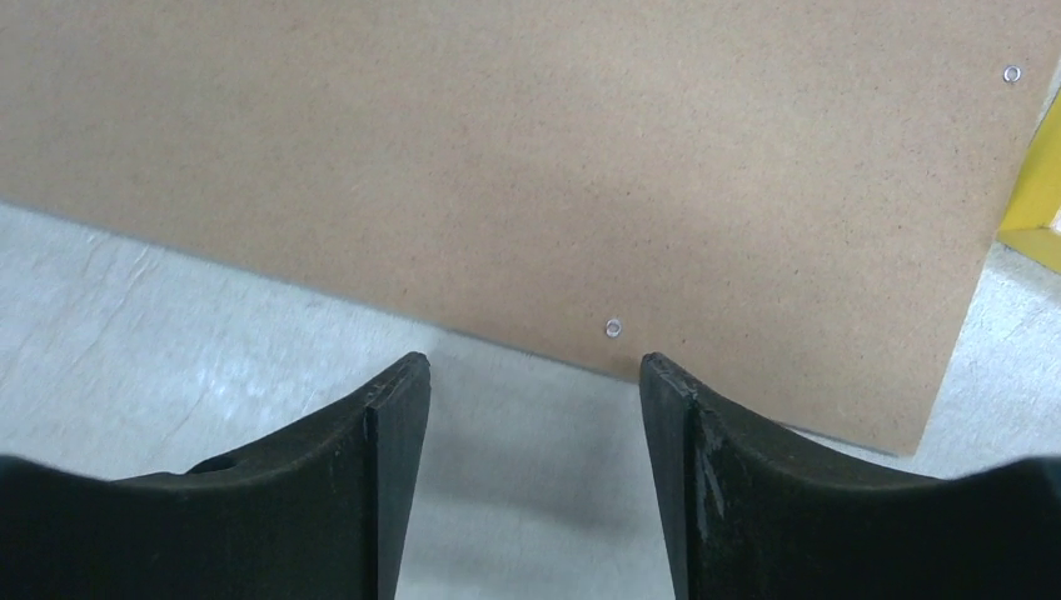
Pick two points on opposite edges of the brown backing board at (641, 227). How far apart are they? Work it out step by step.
Physical size ≈ 25.7 cm
Endpoints: (105, 227), (995, 227)
Size in the image = 995 − 105 = 890 px
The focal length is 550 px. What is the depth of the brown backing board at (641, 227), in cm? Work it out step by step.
Distance from the camera = focal length × physical size / size in the image = 550 × 25.7 / 890 = 15.9 cm
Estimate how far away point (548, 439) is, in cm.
16.0
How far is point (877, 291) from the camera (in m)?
0.162
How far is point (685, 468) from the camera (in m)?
0.106
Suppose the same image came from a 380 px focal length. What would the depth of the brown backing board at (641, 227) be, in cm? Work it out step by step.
Distance from the camera = focal length × physical size / size in the image = 380 × 25.7 / 890 = 11.0 cm
